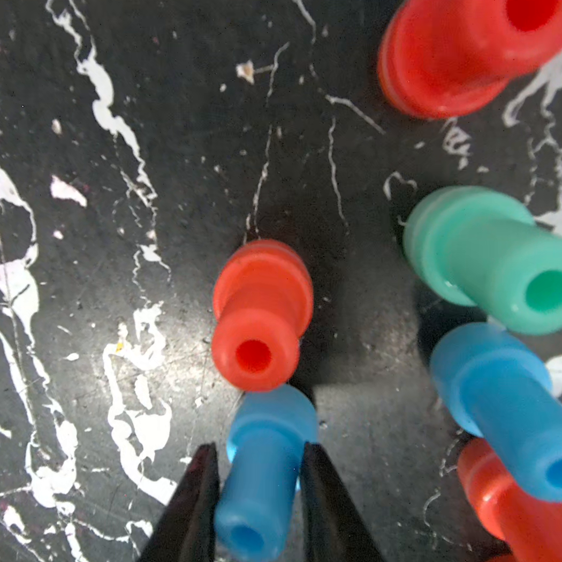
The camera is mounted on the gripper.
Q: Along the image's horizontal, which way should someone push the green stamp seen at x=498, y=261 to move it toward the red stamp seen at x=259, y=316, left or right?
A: Left.
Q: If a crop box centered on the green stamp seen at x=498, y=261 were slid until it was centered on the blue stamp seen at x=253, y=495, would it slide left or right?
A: Left.
